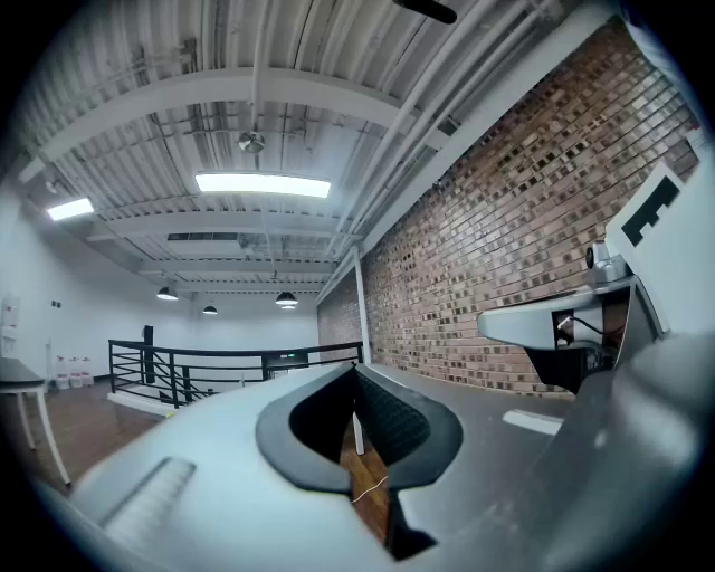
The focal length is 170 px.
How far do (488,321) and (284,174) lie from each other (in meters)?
1.55

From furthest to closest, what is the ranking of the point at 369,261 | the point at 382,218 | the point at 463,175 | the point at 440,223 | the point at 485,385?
the point at 369,261 > the point at 382,218 > the point at 440,223 > the point at 463,175 > the point at 485,385

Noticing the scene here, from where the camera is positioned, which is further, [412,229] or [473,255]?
[412,229]

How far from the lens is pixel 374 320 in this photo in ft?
8.17

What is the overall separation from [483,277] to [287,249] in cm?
305.0

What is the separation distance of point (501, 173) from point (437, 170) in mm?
650

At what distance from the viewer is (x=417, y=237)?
5.431 ft

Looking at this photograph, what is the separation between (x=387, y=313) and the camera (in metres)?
2.19

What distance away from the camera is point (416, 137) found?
3.679 feet

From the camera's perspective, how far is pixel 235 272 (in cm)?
352.0

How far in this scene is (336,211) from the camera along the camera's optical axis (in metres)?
2.59

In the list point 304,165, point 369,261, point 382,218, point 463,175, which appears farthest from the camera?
point 369,261

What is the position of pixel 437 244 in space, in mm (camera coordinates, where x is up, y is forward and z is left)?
(346, 1406, -701)

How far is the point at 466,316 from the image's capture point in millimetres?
1132

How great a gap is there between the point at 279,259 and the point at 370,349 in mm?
3065

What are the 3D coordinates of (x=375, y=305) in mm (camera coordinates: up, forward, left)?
(-336, 2476, -259)

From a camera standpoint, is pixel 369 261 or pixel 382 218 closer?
pixel 382 218

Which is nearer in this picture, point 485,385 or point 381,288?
point 485,385

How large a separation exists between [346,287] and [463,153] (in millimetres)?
3189

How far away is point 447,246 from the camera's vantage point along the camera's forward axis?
4.289ft

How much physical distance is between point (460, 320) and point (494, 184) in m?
1.01

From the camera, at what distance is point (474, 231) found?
3.502 feet

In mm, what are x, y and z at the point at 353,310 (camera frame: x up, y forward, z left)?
(-543, 3344, 97)
